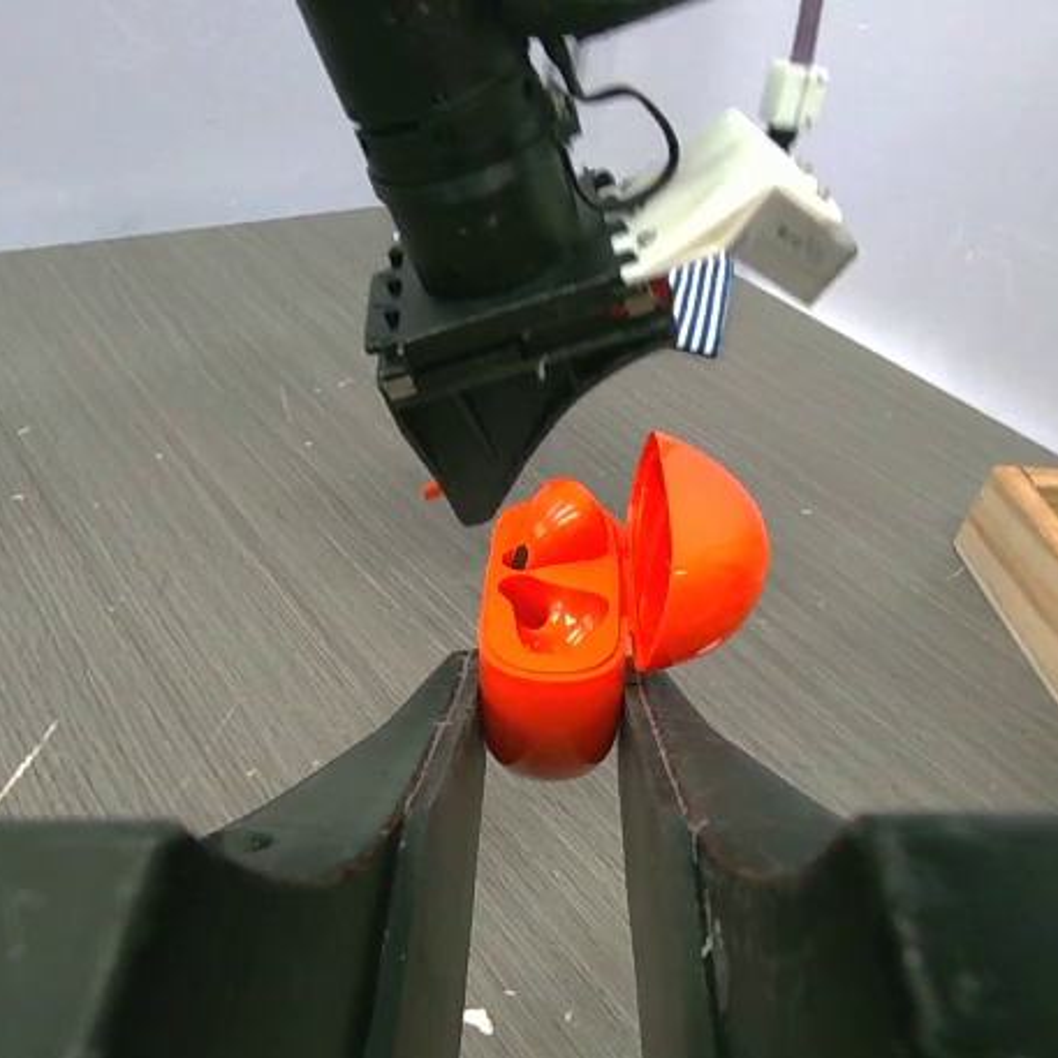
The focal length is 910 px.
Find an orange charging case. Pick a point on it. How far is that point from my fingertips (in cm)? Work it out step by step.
Where the fingertips would meet: at (550, 675), depth ≈ 14.9 cm
Orange charging case: at (593, 591), depth ≈ 13.0 cm
Forward = object depth − fingertip depth = 13.0 − 14.9 = -1.9 cm
Right of the fingertips ≈ 0.6 cm
Down from the fingertips ≈ -1.4 cm
Straight-line distance = √(forward² + right² + down²) = √((-1.9)² + 0.6² + (-1.4)²) = 2.4 cm
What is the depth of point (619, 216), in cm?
29.1
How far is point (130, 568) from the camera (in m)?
0.387
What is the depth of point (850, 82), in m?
0.650
